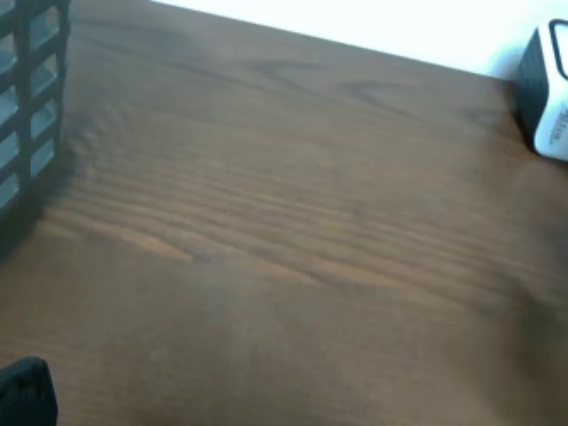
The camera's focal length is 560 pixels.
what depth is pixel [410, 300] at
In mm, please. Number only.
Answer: 317
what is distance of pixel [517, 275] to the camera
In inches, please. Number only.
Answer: 13.8
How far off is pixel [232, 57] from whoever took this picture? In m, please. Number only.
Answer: 0.513
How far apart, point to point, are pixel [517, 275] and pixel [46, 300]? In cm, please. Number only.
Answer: 27.5
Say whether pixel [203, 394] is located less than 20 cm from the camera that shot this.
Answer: nope
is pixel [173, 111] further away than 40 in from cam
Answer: nope
